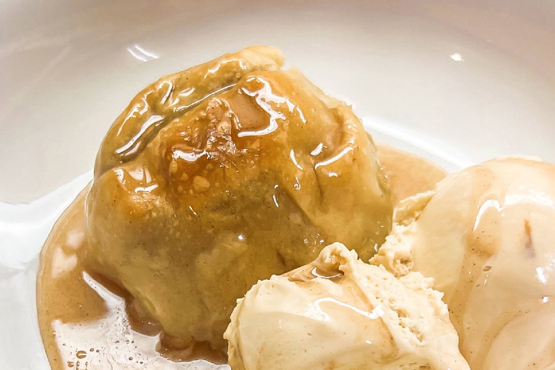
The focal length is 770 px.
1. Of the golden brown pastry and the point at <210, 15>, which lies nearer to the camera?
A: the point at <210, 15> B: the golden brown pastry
B
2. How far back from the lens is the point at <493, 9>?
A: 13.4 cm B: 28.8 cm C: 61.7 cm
B
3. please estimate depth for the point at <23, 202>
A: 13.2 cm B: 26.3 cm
B
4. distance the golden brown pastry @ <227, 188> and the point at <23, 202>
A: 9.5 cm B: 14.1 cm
A
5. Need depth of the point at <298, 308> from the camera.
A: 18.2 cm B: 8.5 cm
A
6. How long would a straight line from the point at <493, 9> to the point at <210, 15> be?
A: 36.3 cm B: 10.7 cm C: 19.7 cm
B
